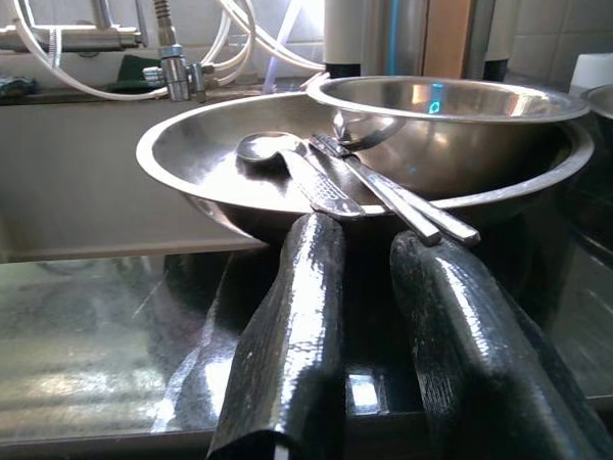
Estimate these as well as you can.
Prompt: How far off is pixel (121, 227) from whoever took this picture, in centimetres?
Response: 59.4 centimetres

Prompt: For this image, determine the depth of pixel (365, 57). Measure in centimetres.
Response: 37.0 centimetres

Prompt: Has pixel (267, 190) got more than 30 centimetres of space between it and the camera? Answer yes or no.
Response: no

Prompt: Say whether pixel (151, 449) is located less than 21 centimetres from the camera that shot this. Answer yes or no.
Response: yes

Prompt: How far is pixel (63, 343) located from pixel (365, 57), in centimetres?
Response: 33.6 centimetres

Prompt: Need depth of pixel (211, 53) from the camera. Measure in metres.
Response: 0.521 metres

